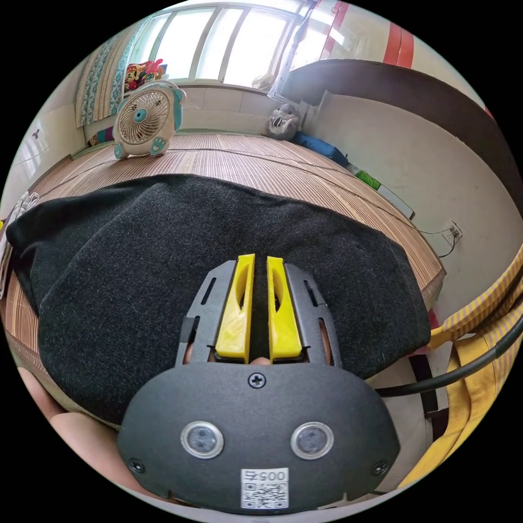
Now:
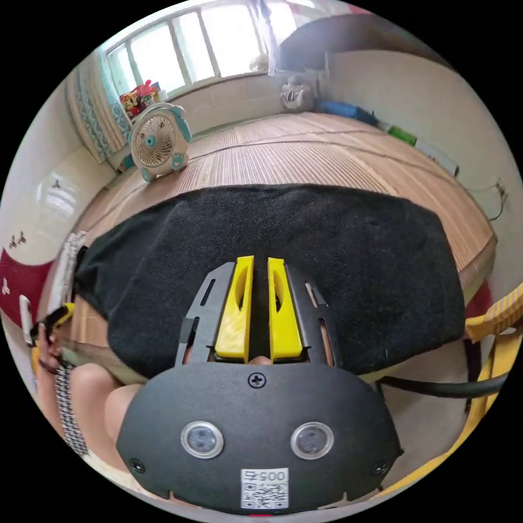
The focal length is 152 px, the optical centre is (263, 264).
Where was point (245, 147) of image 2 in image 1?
[230, 153]
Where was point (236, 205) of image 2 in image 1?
[229, 202]
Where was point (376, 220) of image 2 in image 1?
[359, 245]
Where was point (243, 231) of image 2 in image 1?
[240, 230]
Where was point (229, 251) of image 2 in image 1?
[223, 252]
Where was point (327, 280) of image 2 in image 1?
[330, 292]
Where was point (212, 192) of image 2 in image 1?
[200, 180]
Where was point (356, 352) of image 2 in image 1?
[361, 358]
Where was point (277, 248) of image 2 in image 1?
[280, 255]
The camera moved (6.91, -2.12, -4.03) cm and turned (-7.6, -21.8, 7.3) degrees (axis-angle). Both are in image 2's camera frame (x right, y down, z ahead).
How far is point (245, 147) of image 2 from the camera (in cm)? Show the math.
Same point in image 1: (230, 153)
Lens distortion: too large to triangulate
Depth ≈ 49.9 cm
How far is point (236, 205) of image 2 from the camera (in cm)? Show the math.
Same point in image 1: (229, 202)
Lens distortion: small
With the camera's turn undone = (229, 202) rotated by (7.6, 21.8, -7.3) degrees = (278, 180)
Shift in x = 278 - 236 = 42 px
Pixels from centre = 278 - 263 = 15 px
Depth = (focal length · move right - pixels from centre · move ahead) / shift = (152 · 6.91 - 15 · (-4.03)) / 42 = (1050.32 - (-60.45)) / 42 = 1110.77 / 42 = 26.4 cm
